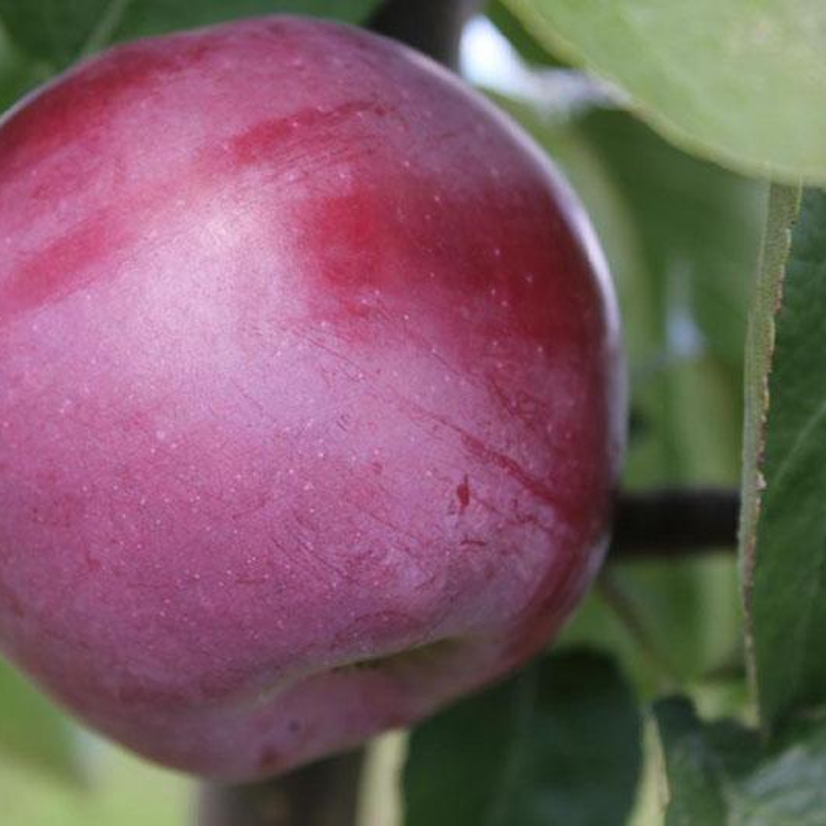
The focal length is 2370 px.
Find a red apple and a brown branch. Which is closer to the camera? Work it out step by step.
Red apple: pixel (255, 389), depth ≈ 21.8 cm
Brown branch: pixel (675, 522), depth ≈ 27.7 cm
Depths: 21.8 < 27.7
Closer: red apple
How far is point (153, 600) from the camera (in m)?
0.224
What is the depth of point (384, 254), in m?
0.222
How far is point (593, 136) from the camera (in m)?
0.369
